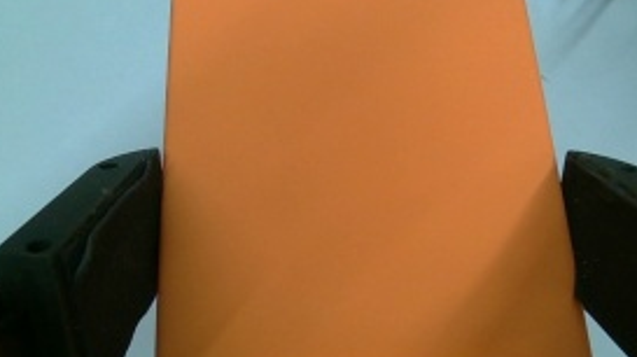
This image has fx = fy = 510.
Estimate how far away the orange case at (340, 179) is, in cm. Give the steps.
Actual size ≈ 7.1 cm
Edge pixels: (169, 179), (556, 179)
Size in the image = 556 − 169 = 387 px
Distance from the camera = focal length × actual size ÷ size in the image = 510 × 7.1 ÷ 387 = 9.4 cm
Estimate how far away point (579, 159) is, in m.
0.090
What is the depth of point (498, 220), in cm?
9.0
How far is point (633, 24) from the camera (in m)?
0.293
